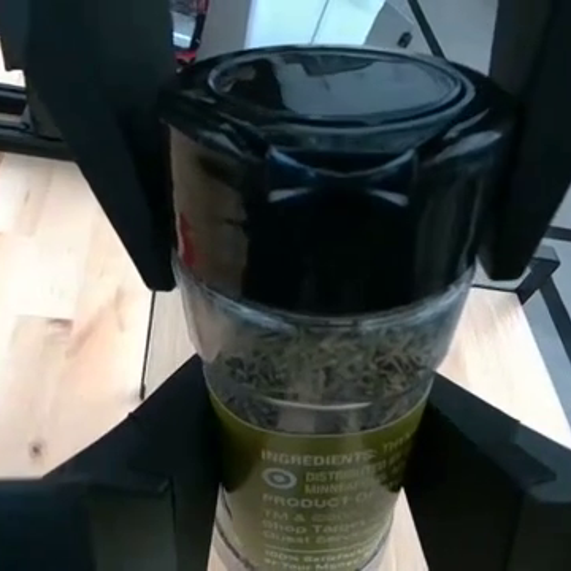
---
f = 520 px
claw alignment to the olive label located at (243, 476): Left 1.4 cm; down 0.4 cm.
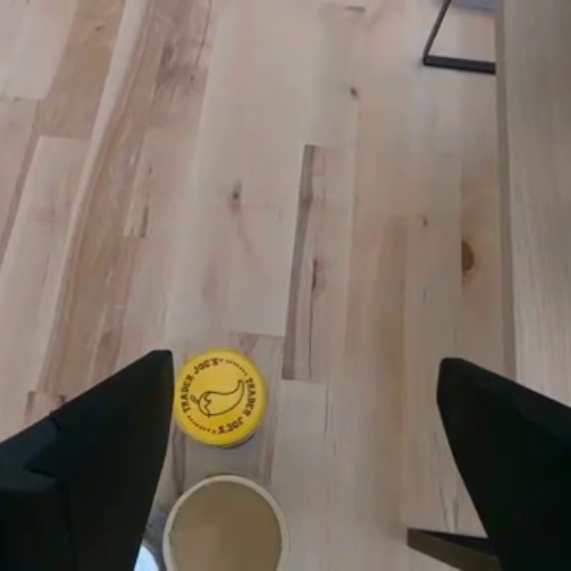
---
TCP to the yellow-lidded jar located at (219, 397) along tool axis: 12.8 cm.
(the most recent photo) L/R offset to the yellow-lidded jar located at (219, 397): Left 3.2 cm.
